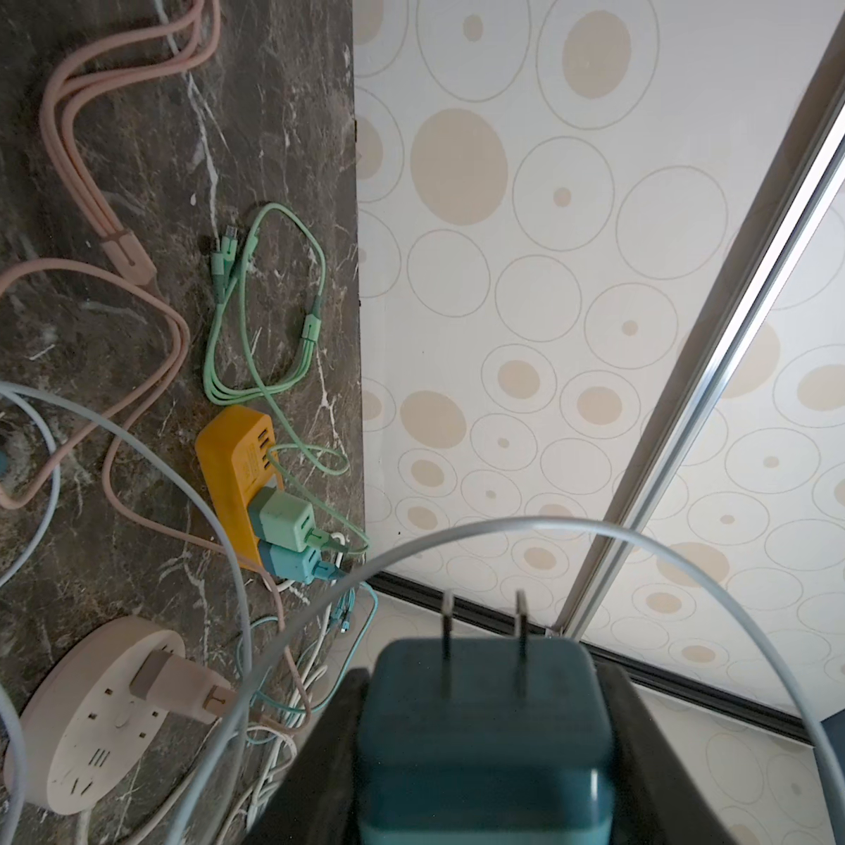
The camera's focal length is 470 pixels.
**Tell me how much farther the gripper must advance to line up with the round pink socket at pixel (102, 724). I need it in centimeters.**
12.0cm.

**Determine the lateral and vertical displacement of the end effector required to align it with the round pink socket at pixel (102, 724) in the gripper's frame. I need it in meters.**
Left by 0.226m, then down by 0.192m.

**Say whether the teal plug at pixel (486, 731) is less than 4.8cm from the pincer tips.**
Yes.

